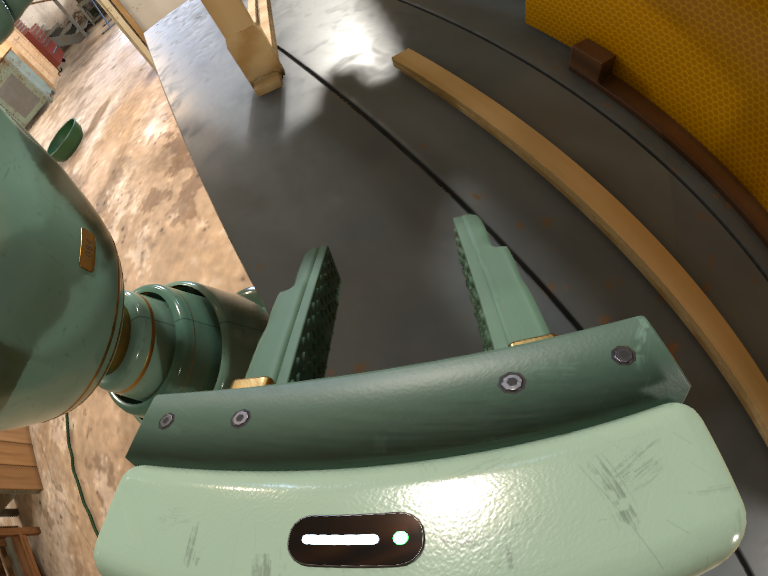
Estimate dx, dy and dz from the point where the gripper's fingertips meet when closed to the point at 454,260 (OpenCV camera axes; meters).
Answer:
(0.036, -0.001, 0.061)

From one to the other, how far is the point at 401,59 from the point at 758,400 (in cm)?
35.4

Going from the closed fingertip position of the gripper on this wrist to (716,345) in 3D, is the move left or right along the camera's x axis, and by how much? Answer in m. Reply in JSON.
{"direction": "right", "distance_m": 0.183}

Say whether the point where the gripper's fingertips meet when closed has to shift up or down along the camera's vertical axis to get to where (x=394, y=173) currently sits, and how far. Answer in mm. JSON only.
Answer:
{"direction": "up", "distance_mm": 62}

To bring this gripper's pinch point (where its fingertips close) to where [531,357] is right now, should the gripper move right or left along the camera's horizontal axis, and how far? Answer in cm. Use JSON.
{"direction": "right", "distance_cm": 2.1}

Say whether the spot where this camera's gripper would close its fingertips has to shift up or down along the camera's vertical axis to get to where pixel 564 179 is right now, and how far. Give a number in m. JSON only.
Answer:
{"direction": "up", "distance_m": 0.051}

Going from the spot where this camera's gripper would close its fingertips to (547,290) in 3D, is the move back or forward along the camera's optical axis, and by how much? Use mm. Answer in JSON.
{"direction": "forward", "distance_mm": 44}

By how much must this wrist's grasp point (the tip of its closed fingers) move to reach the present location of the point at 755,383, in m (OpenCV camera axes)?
(0.211, 0.070, -0.018)

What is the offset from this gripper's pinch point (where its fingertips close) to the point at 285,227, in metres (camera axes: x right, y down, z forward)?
(-0.072, -0.027, 0.095)

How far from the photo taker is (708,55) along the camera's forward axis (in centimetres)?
14.0

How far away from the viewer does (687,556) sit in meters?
0.026

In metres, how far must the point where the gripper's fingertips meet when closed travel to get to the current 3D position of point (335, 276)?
0.026

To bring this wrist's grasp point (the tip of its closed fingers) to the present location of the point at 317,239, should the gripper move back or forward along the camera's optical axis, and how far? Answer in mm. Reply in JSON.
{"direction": "forward", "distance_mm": 86}

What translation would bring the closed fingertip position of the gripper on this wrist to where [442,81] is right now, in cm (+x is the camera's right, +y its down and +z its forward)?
(4.0, -14.2, 9.9)

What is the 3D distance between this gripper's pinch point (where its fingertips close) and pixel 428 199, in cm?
9.1

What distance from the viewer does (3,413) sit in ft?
0.666

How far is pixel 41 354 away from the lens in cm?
24.1

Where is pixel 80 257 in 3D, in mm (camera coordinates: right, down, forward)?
(-338, -34, 318)
